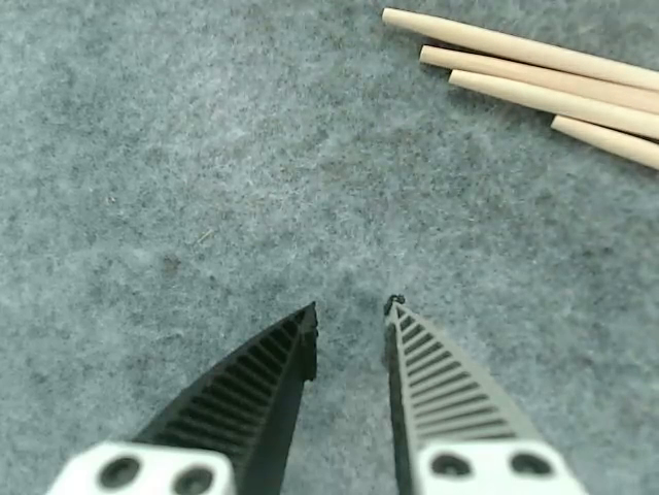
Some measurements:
distance from camera to pixel 303,45?
[A] 507 mm [B] 974 mm [C] 264 mm [D] 138 mm
[D]
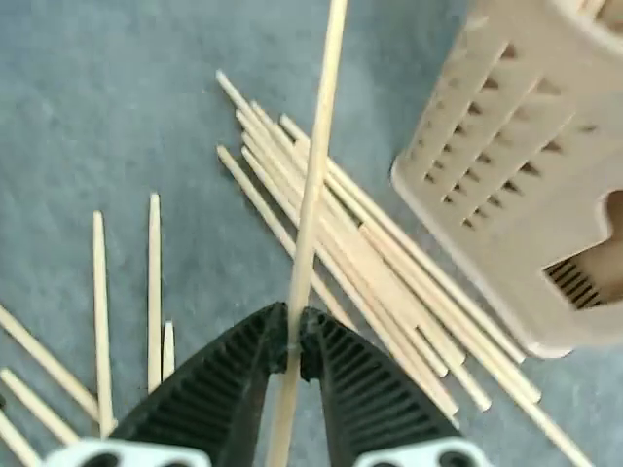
distance from camera to pixel 463,370?
[A] 758 mm [B] 415 mm [C] 228 mm
[C]
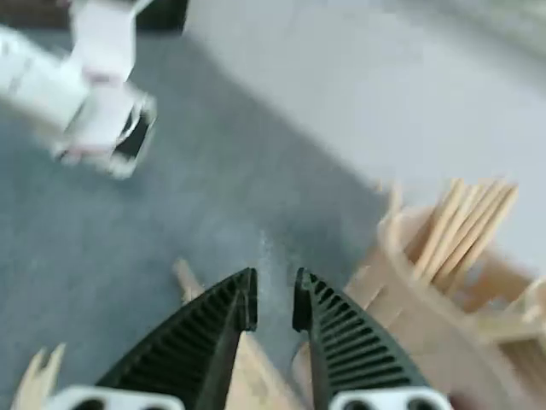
distance from camera to pixel 415,213?
[A] 222 mm [B] 319 mm
[A]
